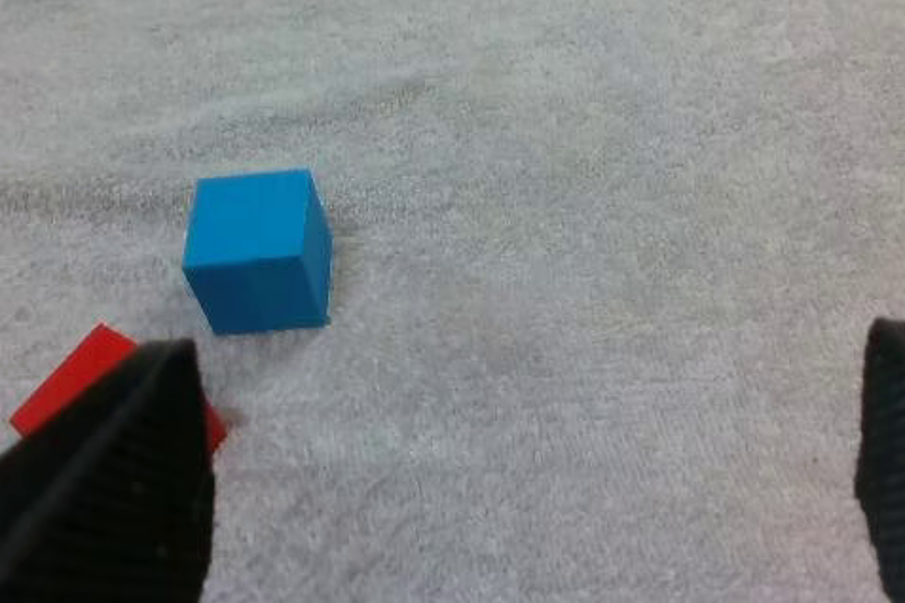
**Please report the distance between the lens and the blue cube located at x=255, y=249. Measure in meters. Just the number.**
0.371

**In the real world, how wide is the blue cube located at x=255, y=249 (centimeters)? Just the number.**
5.3

